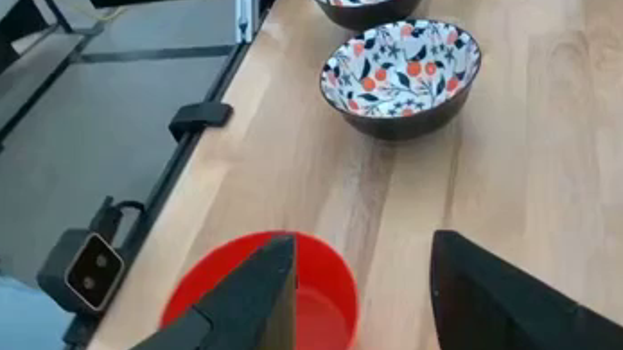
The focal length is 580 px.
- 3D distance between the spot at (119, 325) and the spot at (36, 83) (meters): 2.333
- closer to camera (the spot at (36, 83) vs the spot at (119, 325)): spot at (119, 325)
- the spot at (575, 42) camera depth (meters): 0.492
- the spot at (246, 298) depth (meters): 0.077
